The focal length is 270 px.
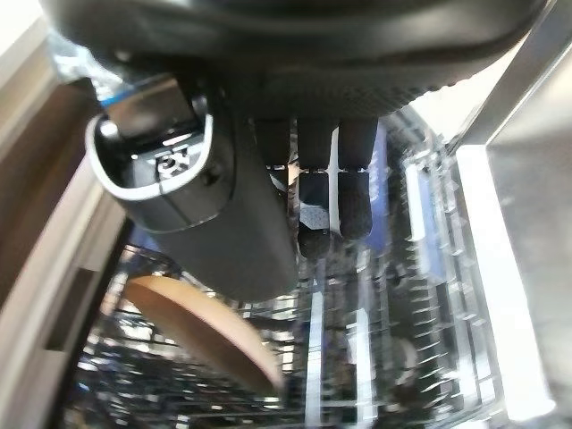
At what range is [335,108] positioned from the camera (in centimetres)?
7.2

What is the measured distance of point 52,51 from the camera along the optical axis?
0.05m

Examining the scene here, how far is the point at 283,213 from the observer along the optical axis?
0.09 metres

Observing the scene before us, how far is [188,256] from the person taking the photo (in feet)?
0.25

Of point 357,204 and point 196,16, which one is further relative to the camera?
point 357,204

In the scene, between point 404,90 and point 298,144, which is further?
point 298,144

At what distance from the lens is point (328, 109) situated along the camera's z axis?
7.2 cm

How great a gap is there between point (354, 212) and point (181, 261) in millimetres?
78

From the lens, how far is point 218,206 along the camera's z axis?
0.200 feet

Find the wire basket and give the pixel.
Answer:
(393, 358)

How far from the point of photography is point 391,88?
0.06 metres

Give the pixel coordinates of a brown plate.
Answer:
[206, 331]

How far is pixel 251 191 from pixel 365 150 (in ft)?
0.24

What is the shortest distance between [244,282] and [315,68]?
0.07 m

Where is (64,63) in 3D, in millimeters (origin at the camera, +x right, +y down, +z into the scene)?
(-44, -32, 53)

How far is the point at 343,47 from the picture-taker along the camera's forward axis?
0.05 meters

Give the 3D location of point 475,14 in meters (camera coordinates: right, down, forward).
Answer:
(0.031, -0.034, 0.044)

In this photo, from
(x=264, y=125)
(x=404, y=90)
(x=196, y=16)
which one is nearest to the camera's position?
(x=196, y=16)

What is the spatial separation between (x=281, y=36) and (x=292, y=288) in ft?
0.29
